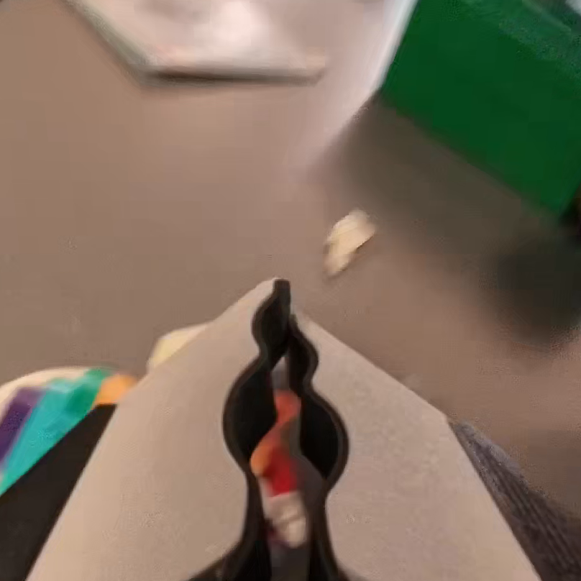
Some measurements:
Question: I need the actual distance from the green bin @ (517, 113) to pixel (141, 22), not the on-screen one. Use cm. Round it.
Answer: 29

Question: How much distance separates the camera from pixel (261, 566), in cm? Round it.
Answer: 17

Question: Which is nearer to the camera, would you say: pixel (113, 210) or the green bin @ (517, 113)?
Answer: pixel (113, 210)

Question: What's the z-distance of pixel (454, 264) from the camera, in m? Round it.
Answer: 0.37

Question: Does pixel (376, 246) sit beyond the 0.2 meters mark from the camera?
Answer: Yep.

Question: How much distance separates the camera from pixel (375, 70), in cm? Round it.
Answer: 57

